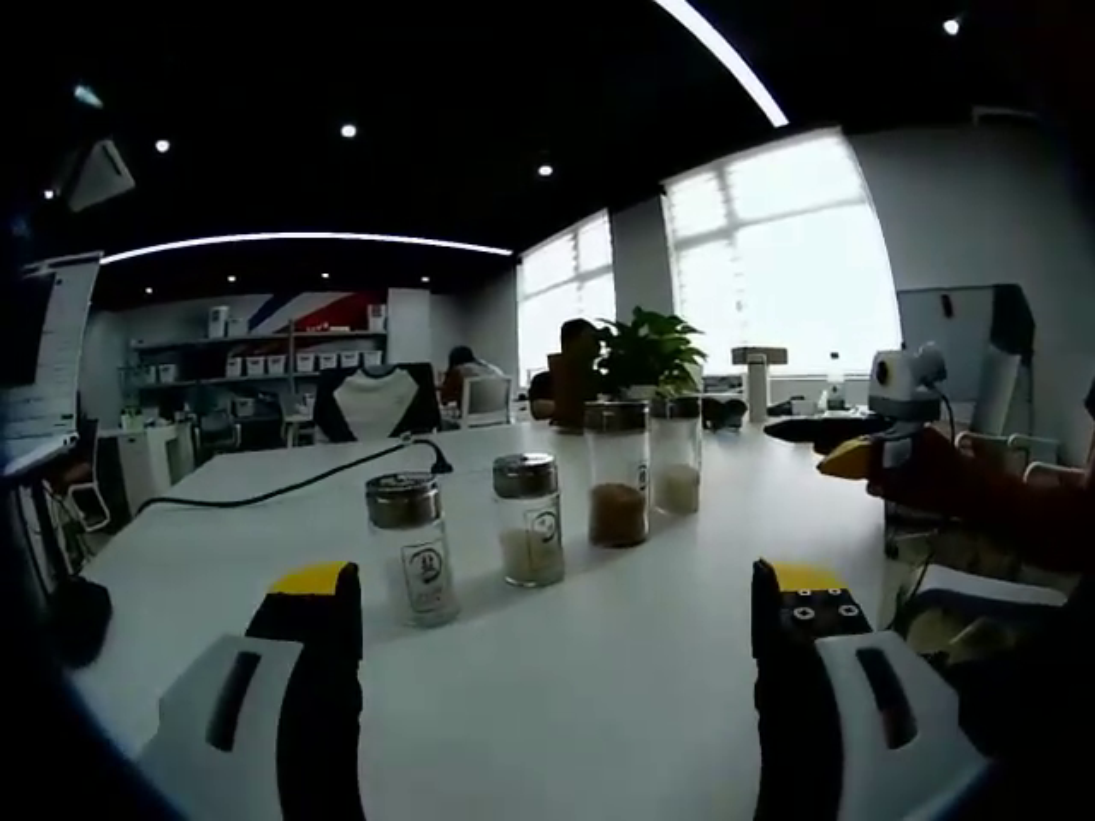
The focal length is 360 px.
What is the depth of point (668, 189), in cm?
261.3
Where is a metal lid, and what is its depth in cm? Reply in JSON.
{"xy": [522, 474], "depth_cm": 22.2}
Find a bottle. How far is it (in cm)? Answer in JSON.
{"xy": [401, 500], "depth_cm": 16.8}
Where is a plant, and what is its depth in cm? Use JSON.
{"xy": [647, 349], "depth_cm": 98.5}
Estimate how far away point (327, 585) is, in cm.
7.8
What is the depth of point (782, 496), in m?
0.352
